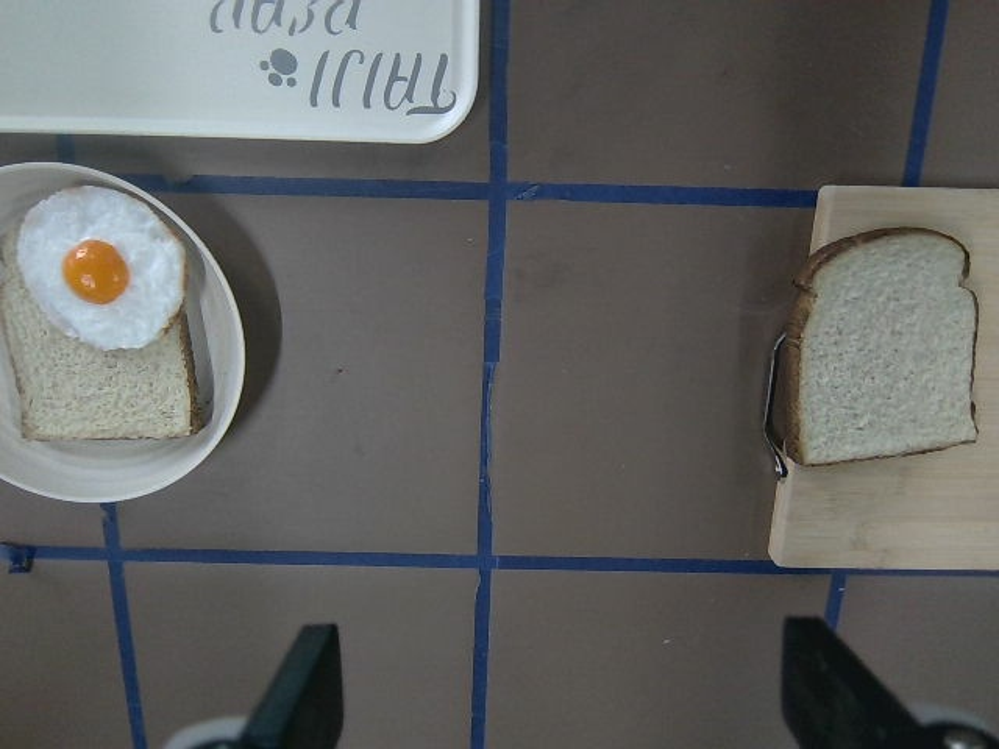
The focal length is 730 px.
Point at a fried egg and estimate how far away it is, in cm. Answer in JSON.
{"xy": [99, 258], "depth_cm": 39.4}
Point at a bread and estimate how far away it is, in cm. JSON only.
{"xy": [882, 326], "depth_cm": 41.2}
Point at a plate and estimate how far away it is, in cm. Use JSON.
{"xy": [81, 468], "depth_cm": 44.6}
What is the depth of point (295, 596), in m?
0.487
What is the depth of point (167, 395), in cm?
42.7
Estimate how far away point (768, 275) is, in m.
0.432
